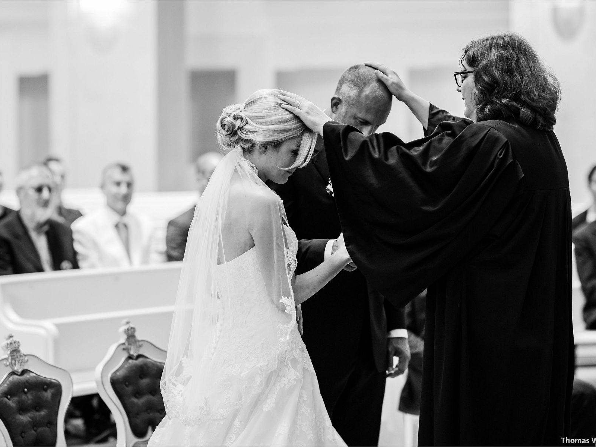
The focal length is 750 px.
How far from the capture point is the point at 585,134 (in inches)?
426

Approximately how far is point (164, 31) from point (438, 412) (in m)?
9.99

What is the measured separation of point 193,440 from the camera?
98.9 inches

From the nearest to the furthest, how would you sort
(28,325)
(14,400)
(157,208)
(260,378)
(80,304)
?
(260,378), (14,400), (28,325), (80,304), (157,208)

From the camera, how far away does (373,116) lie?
312 centimetres

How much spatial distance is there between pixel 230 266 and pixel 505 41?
1221mm

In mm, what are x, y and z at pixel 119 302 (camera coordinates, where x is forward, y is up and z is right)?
(5954, -632, -1430)

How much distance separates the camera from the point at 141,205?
1052cm

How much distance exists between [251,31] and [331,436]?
10482 mm

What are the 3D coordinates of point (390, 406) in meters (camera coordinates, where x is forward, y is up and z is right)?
(5.66, -1.38, 0.70)

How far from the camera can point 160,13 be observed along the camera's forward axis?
448 inches

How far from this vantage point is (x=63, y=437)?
146 inches

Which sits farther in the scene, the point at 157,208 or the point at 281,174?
the point at 157,208

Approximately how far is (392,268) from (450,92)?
10219mm

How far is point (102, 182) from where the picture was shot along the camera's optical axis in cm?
744

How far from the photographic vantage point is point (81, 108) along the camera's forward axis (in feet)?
35.1

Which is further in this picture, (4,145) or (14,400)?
(4,145)

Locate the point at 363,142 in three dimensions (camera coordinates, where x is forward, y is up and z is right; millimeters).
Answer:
(2513, 273, 219)

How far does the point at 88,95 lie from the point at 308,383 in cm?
897

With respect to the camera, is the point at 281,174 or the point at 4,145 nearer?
the point at 281,174

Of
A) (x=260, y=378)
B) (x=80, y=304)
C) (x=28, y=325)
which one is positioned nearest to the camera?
(x=260, y=378)

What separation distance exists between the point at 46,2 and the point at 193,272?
1055 cm

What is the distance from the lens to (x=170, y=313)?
17.5 feet
